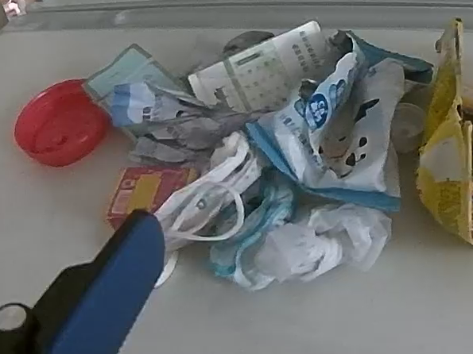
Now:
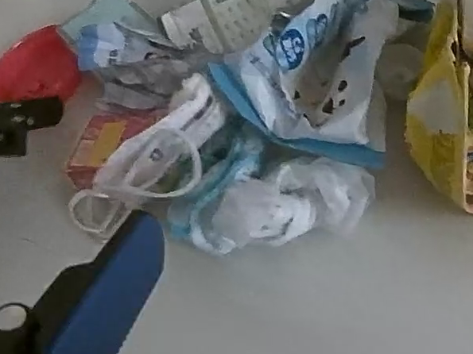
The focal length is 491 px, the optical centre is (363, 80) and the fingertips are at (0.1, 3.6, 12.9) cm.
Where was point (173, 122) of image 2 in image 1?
[216, 175]
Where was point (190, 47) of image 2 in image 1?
[216, 106]
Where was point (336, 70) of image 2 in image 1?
[354, 127]
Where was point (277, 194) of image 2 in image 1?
[310, 235]
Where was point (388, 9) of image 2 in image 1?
[394, 71]
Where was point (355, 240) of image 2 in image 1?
[374, 274]
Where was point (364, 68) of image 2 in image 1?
[380, 127]
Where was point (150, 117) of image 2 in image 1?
[183, 169]
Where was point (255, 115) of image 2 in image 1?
[288, 168]
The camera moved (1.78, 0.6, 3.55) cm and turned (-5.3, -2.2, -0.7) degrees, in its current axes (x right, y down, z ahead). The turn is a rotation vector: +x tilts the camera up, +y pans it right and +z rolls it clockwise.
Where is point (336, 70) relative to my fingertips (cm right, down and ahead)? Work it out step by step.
In image 1: (354, 127)
Lens distortion: small
Without the rotation = (354, 127) rotated by (5.3, 2.2, 0.7) degrees = (373, 81)
Disparity in x = 373 - 336 = 37 px
Pixels from centre = 373 - 363 = 10 px
Depth = (focal length * move right - pixels from centre * move ahead) / disparity = (491 * 1.78 - 10 * 3.55) / 37 = (873.98 - 35.5) / 37 = 838.48 / 37 = 22.7 cm
Right of the camera = (x - centre x) * depth / focal length = (336 - 363) * 22.7 / 491 = -1.2 cm
Down from the camera = (y - centre y) * depth / focal length = (70 - 80) * 22.7 / 491 = -0.5 cm
From the fingertips = (right, down, depth) - fingertips = (-1.2, -0.5, 22.7) - (0.1, 3.6, 12.9) = (-1.3, -4.1, 9.8) cm
Between the fingers? no
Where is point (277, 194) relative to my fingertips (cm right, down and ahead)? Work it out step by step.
In image 1: (310, 235)
Lens distortion: small
Without the rotation = (310, 235) rotated by (5.3, 2.2, 0.7) degrees = (329, 185)
Disparity in x = 329 - 277 = 52 px
Pixels from centre = 329 - 363 = -34 px
Depth = (focal length * move right - pixels from centre * move ahead) / disparity = (491 * 1.78 - (-34) * 3.55) / 52 = (873.98 - (-120.7)) / 52 = 994.68 / 52 = 19.1 cm
Right of the camera: about -3.5 cm
Down from the camera: about 4.6 cm
From the fingertips = (right, down, depth) - fingertips = (-3.5, 4.6, 19.1) - (0.1, 3.6, 12.9) = (-3.6, 1.0, 6.2) cm
Between the fingers? no
